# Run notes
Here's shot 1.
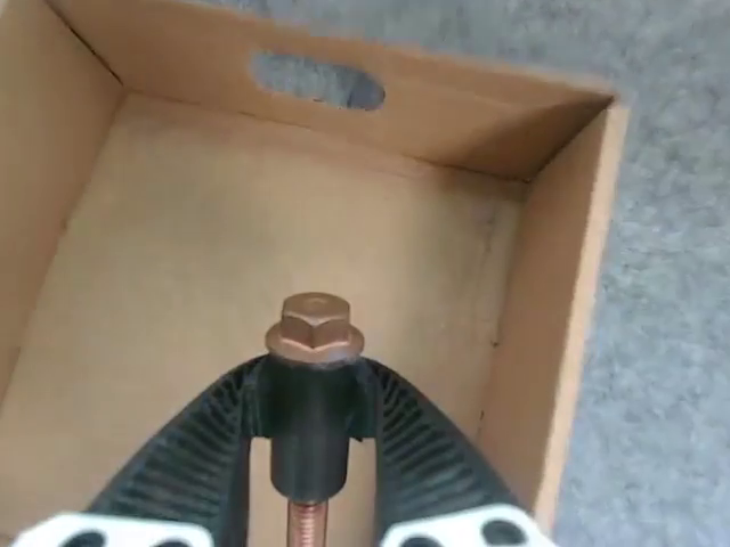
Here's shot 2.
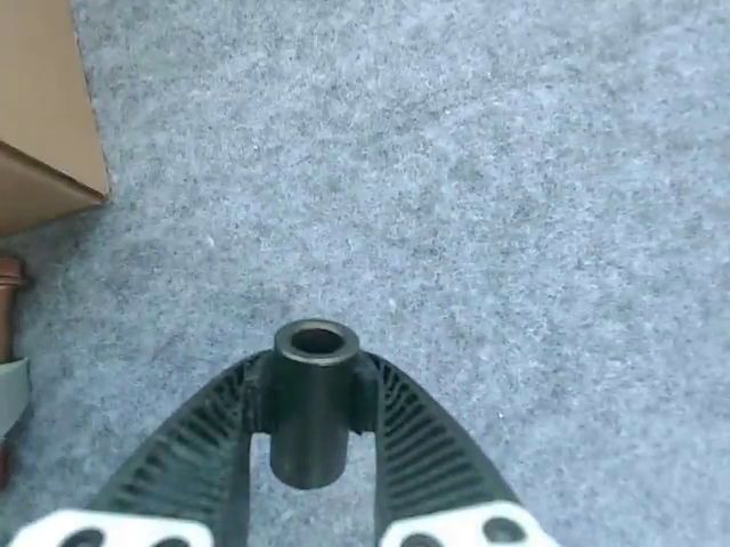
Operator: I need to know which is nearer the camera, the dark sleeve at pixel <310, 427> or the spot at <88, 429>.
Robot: The dark sleeve at pixel <310, 427>.
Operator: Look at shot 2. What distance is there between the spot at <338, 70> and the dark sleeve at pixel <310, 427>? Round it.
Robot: 0.12 m.
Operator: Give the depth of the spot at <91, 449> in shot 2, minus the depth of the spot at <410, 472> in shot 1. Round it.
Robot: 0.07 m.
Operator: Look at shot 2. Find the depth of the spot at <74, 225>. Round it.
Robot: 0.18 m.
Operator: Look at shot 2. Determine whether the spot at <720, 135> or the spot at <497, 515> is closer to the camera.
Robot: The spot at <497, 515>.
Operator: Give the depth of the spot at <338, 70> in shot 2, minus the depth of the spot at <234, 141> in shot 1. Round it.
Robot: -0.04 m.
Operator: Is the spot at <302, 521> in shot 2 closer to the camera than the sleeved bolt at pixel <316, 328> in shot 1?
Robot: No.
